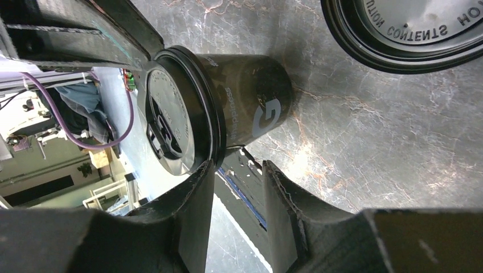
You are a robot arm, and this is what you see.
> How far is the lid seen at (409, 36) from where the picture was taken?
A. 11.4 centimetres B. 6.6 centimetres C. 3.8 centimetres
A. 11.4 centimetres
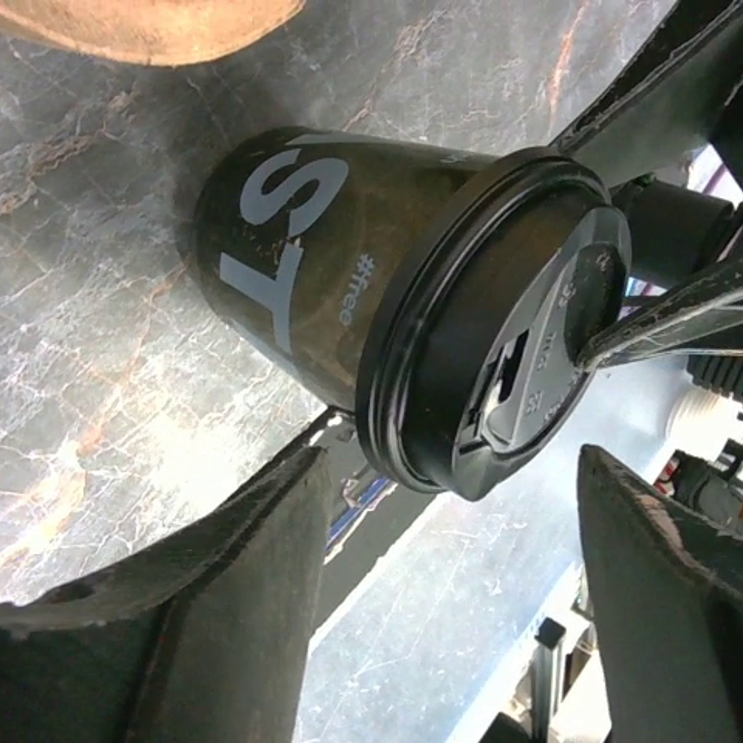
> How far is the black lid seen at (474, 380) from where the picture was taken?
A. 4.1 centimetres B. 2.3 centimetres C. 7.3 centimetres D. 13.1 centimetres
D. 13.1 centimetres
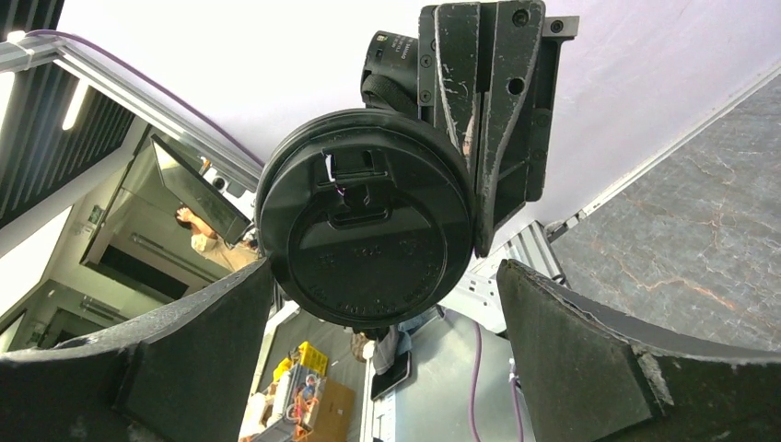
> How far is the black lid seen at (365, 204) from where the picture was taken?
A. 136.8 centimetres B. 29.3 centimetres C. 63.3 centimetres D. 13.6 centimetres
D. 13.6 centimetres
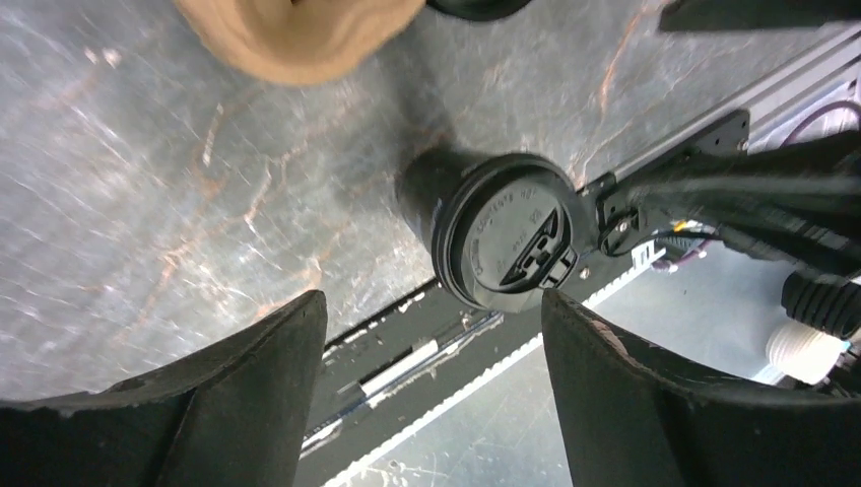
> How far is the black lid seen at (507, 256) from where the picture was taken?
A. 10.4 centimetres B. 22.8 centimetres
B. 22.8 centimetres
